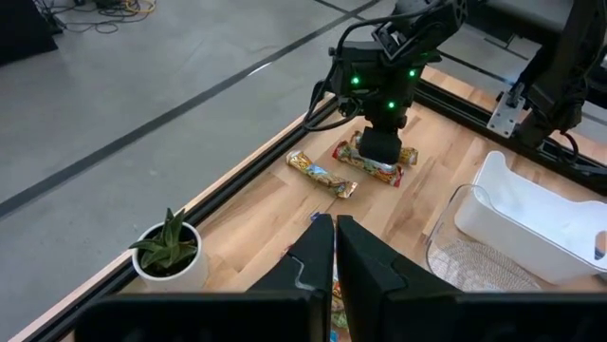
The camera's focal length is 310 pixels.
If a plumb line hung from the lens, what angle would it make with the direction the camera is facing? 40 deg.
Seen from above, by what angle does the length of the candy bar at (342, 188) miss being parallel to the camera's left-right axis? 37 deg.
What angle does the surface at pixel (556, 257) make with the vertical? 1 deg.
